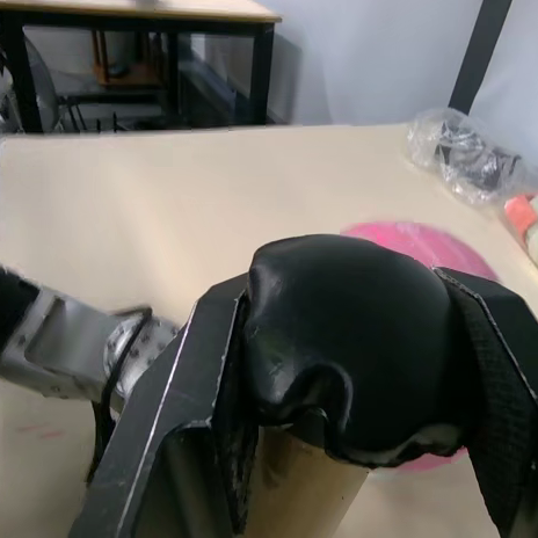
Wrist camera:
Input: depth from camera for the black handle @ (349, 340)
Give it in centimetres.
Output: 6.6 centimetres
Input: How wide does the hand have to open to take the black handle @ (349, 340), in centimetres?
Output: 3.7 centimetres
